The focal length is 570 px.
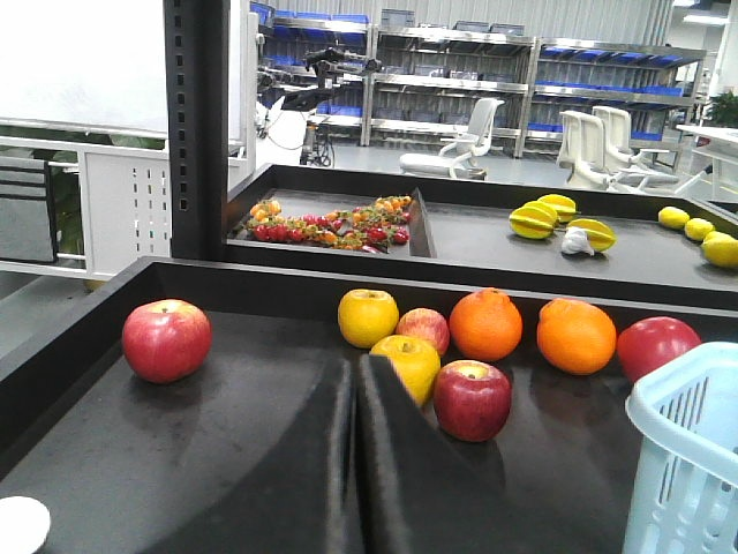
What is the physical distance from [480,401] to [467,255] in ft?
2.027

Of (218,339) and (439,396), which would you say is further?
(218,339)

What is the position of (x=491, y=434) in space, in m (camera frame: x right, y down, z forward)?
(0.149, 0.181, 0.578)

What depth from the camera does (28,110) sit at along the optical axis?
4.869 feet

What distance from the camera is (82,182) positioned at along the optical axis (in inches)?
59.10

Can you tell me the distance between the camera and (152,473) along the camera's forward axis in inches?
19.98

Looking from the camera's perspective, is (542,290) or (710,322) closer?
(710,322)

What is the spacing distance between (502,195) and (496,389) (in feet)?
3.423

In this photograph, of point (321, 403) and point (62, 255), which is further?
point (62, 255)

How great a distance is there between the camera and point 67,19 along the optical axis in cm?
141.2

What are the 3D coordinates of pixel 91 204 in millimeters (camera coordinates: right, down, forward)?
(-669, -135, 1525)

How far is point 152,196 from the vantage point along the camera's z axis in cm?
150.6

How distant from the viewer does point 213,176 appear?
84.0cm

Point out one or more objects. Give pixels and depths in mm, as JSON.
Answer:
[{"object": "loose red apple", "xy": [472, 399], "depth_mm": 565}]

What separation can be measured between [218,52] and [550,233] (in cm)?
83.5

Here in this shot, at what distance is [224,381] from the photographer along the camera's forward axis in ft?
2.166

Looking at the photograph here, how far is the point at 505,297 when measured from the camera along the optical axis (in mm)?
744

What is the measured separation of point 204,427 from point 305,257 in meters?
0.382
